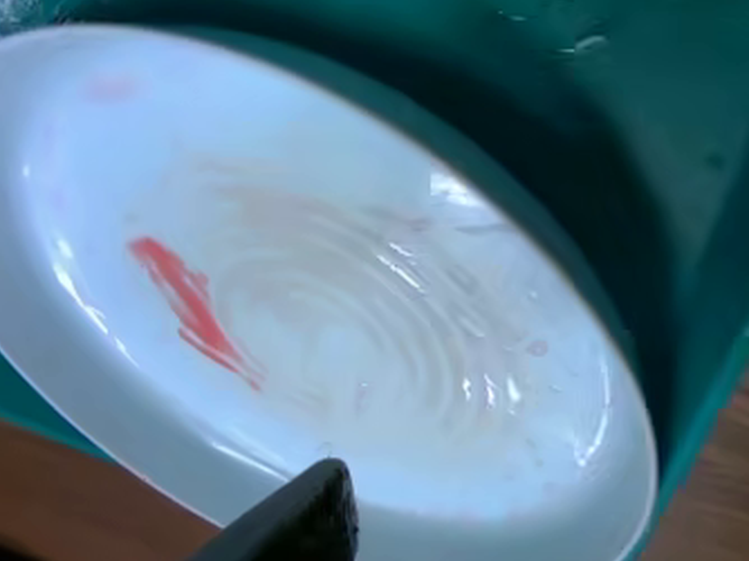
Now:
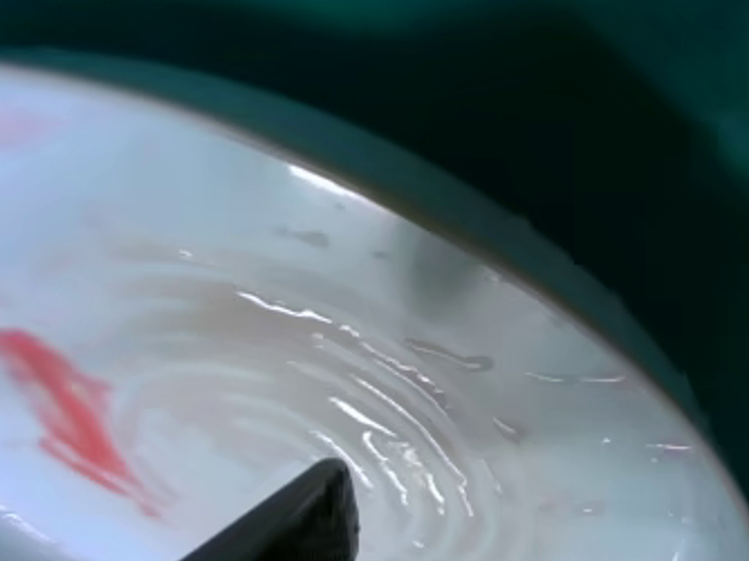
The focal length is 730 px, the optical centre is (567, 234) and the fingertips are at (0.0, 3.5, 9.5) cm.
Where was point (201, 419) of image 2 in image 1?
[270, 298]
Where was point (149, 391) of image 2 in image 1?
[233, 279]
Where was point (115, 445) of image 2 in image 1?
[221, 328]
